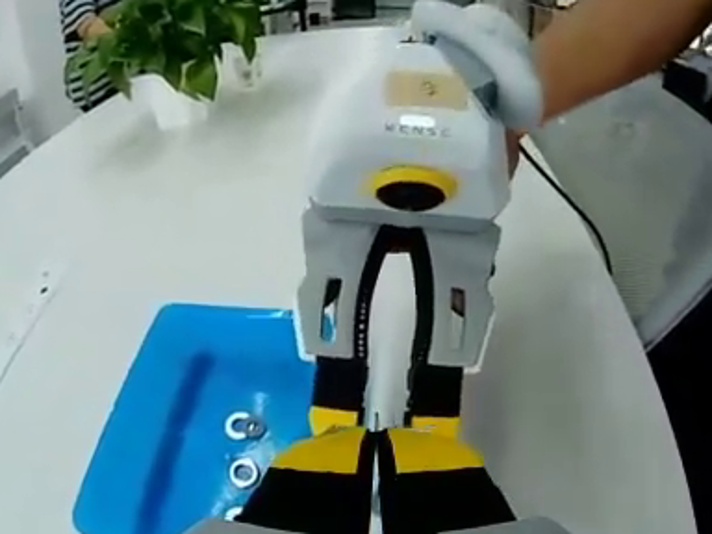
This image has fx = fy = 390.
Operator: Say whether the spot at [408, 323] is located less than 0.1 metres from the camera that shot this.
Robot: No
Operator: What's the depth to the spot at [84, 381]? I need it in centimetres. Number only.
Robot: 25.9
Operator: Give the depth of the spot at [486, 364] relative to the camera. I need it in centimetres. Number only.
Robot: 25.8
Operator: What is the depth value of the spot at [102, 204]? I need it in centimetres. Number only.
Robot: 47.7
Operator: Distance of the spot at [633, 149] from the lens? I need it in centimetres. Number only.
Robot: 34.7
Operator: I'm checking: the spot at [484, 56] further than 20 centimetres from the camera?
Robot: No
